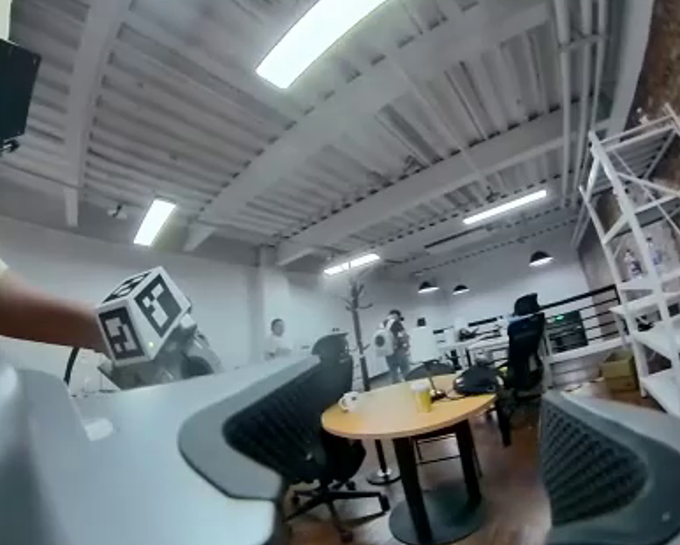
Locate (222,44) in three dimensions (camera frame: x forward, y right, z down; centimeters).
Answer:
(144.3, -89.6, -144.2)

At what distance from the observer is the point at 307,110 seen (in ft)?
6.865

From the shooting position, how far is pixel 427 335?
4.285 ft

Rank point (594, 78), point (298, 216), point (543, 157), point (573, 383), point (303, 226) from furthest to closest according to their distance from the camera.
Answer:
point (303, 226) > point (298, 216) > point (543, 157) > point (573, 383) > point (594, 78)

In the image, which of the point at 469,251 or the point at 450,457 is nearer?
the point at 450,457

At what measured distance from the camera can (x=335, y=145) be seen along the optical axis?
2536 mm

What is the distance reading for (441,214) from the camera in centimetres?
433.4

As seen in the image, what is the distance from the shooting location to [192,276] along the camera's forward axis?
423.6 centimetres

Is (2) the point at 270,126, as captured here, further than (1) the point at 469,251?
No

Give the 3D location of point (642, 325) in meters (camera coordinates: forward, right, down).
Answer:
(1.189, 2.209, 0.519)

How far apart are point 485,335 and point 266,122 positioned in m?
3.788

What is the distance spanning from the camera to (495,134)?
232.5cm

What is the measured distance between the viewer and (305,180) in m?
3.145

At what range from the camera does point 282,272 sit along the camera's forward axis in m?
5.294

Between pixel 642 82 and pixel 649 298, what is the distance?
6.741 feet

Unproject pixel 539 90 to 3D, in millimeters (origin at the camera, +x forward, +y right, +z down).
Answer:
(1657, 1778, -1715)

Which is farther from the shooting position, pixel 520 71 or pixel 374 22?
pixel 520 71

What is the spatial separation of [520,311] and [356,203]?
260.0cm

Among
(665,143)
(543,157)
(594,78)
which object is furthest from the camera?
(543,157)

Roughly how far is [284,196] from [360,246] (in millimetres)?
2263

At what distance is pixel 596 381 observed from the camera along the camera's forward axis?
1925 mm

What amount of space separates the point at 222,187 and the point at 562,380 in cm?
477.7

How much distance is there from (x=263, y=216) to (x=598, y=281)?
17.735 feet
